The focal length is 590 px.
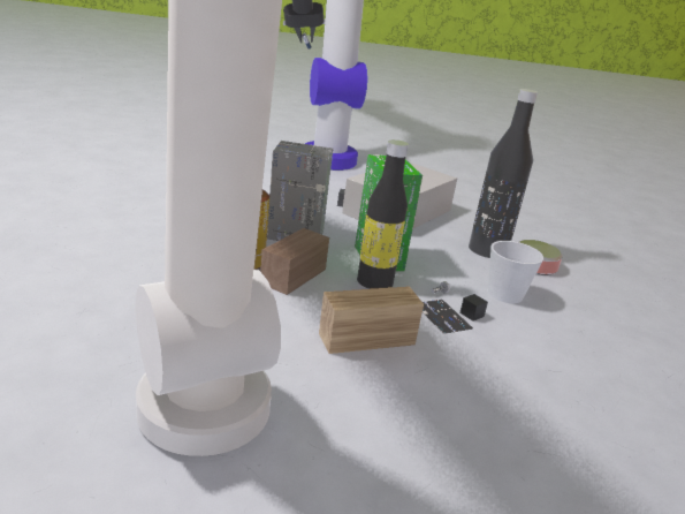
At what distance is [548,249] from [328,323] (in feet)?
1.70

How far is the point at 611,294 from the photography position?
3.374 ft

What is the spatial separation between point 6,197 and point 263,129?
809mm

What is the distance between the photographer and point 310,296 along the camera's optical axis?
0.90m

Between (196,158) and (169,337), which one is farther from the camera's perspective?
(169,337)

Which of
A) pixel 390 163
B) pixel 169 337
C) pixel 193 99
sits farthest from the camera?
pixel 390 163

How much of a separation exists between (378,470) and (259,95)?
1.258 ft

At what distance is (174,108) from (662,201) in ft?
4.86

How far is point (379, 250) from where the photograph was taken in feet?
2.98

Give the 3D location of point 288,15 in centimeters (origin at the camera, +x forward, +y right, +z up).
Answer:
(173.7, -15.7, 70.1)

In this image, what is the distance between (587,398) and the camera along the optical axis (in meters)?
0.75

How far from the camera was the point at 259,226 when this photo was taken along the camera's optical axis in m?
0.91

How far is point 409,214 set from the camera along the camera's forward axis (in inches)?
37.85

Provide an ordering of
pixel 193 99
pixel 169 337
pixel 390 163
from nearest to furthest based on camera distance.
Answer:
pixel 193 99 < pixel 169 337 < pixel 390 163

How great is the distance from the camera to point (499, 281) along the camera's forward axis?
942 mm

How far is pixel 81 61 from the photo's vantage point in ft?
7.34

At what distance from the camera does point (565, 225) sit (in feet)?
4.30

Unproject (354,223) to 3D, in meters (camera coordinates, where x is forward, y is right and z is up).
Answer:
(1.174, 0.023, 0.067)

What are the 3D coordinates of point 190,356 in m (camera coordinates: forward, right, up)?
(0.544, -0.139, -0.091)

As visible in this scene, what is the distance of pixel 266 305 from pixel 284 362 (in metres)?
0.18

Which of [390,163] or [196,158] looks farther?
[390,163]

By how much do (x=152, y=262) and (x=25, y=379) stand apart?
0.31 m
